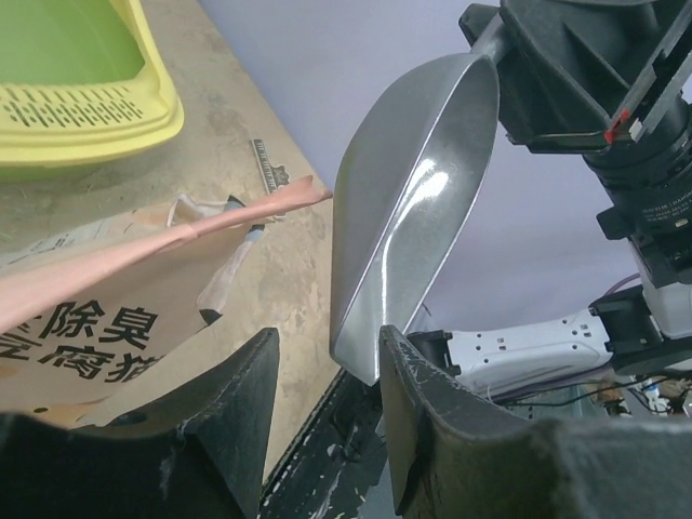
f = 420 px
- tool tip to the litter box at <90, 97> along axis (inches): 11.3
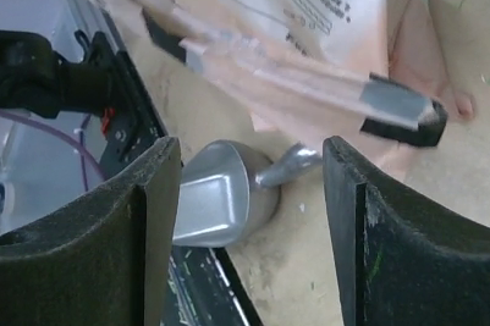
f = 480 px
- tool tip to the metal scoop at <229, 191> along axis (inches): 3.4
